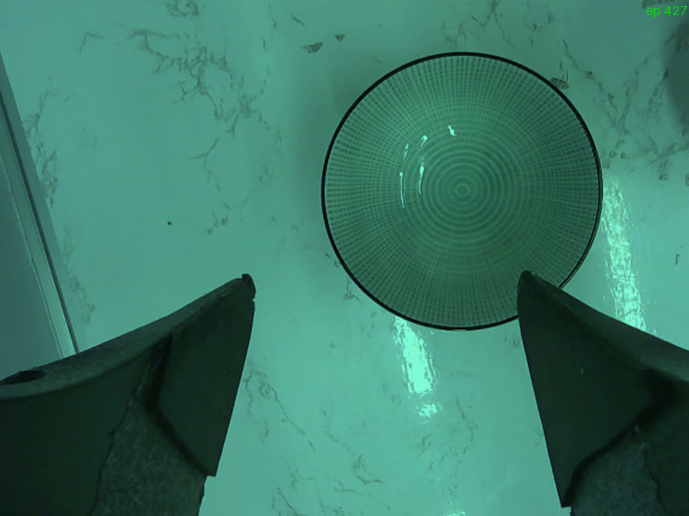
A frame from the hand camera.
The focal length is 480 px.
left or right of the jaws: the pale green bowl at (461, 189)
right
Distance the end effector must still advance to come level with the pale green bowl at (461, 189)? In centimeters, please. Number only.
8.4
